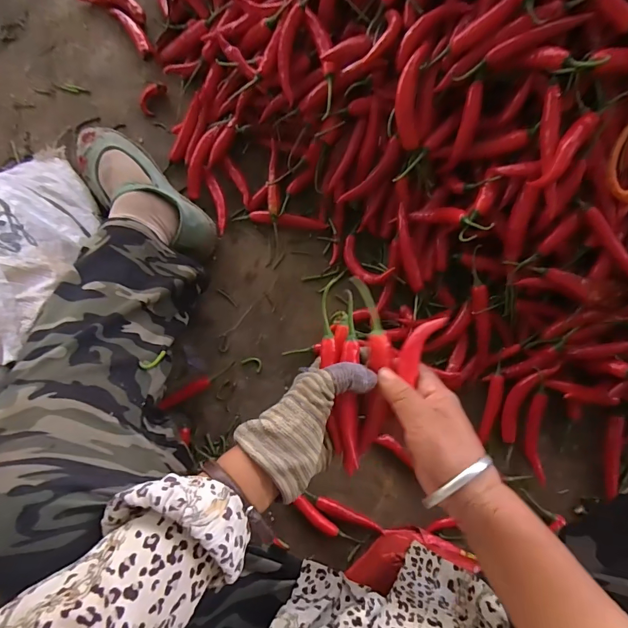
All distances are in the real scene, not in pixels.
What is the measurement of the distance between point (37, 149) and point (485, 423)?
0.682m

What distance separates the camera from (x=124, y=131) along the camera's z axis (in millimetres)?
575

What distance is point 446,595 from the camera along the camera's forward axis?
1.093 feet

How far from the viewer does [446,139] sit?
431mm

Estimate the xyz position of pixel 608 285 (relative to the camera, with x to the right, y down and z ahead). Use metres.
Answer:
(0.292, -0.027, 0.397)

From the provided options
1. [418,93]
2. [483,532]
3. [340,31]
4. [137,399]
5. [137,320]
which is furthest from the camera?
[340,31]

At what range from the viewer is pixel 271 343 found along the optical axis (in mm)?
525

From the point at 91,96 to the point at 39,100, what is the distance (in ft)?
0.241

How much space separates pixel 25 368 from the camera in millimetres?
303

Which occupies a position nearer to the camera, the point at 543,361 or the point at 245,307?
the point at 543,361

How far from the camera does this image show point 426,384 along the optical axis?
0.312 meters

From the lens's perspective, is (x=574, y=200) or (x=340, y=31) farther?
(x=340, y=31)

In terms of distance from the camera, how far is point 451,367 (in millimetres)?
481

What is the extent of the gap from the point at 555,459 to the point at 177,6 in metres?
0.737

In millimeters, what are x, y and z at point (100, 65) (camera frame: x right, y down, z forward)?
(-291, -337, 587)

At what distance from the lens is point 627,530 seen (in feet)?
1.021

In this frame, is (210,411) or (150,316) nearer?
(150,316)

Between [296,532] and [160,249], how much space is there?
37.4 cm

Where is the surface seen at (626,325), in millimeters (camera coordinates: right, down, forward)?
(315, 13, 401)

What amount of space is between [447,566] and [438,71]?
475mm

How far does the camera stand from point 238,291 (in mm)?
535

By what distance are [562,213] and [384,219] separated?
186 mm

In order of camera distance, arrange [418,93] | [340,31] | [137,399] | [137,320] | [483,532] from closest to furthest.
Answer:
[483,532] < [137,399] < [137,320] < [418,93] < [340,31]
